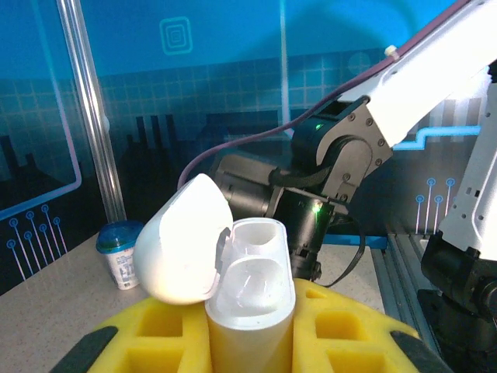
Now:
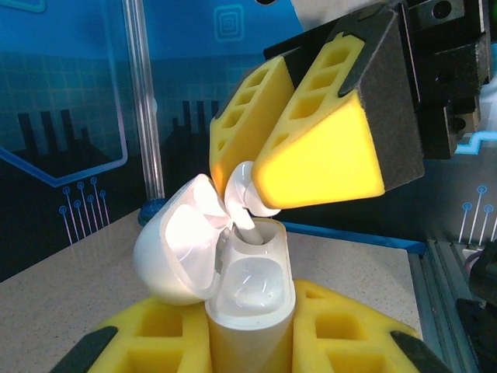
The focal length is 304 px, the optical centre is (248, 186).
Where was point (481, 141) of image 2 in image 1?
[425, 136]
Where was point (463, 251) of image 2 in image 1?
[420, 241]
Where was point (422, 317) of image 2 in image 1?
[388, 312]
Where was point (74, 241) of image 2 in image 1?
[27, 276]
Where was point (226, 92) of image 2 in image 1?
[180, 105]
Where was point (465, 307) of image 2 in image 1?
[425, 297]
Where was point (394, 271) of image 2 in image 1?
[359, 269]
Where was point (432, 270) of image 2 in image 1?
[394, 263]
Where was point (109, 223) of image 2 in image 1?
[67, 251]
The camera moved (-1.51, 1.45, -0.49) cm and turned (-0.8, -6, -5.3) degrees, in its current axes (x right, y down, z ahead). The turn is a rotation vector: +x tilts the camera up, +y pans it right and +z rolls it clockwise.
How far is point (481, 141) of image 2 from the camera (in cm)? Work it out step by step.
Same point in image 1: (425, 136)
Lens distortion: small
Corrected for the turn = (425, 136) rotated by (0.8, 6, 5.3) degrees = (475, 147)
Shift in x = 475 - 481 = -6 px, too small to triangulate
Depth by eye ≈ 57.7 cm
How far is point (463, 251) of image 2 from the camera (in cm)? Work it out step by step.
Same point in image 1: (420, 241)
Lens distortion: small
Corrected for the turn = (420, 241) rotated by (0.8, 6, 5.3) degrees = (458, 258)
Shift in y = 258 - 251 = 7 px, too small to triangulate
Depth by eye ≈ 61.1 cm
